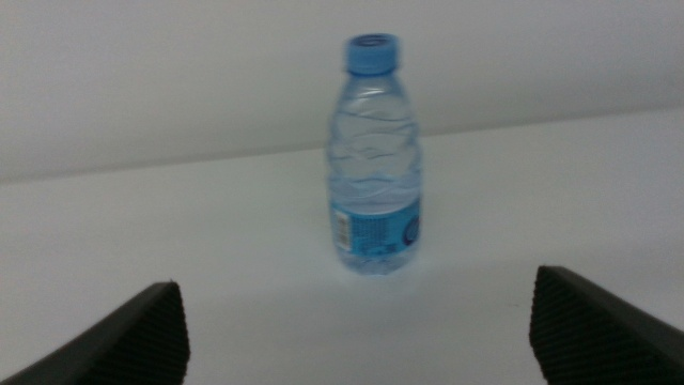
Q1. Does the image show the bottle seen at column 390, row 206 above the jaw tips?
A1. Yes

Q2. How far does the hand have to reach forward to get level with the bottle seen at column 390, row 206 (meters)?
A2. 0.181 m

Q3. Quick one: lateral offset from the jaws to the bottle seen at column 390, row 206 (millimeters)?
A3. Right 25 mm

